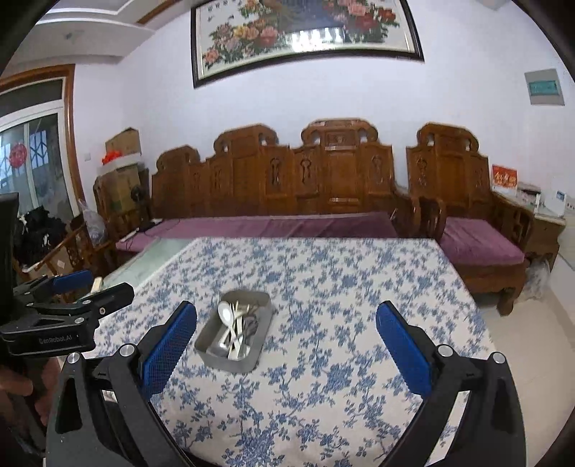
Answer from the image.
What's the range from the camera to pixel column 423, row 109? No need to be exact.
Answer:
109 cm
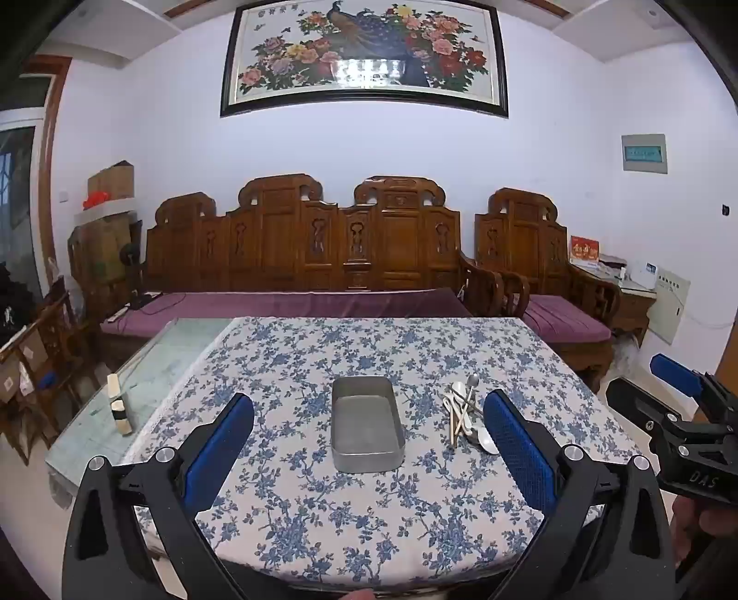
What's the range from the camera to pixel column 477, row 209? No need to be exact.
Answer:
155 cm
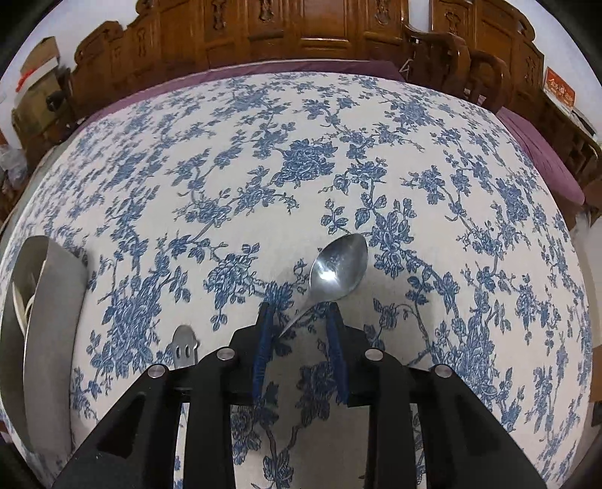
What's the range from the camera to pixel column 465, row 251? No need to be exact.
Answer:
14 cm
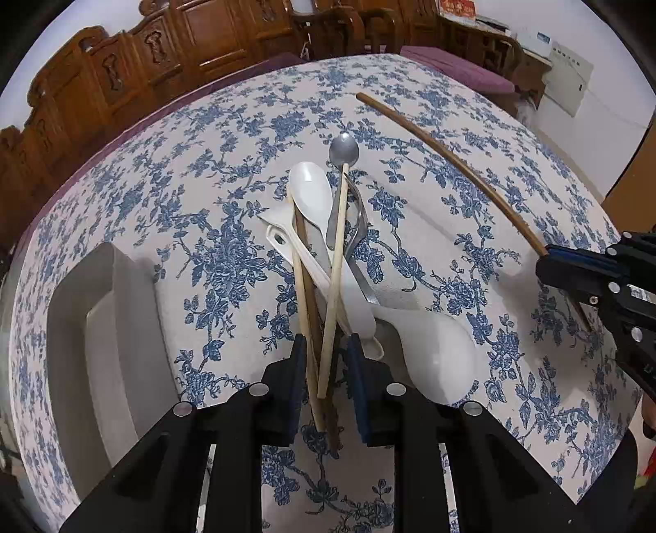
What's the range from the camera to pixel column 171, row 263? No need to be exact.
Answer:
19 cm
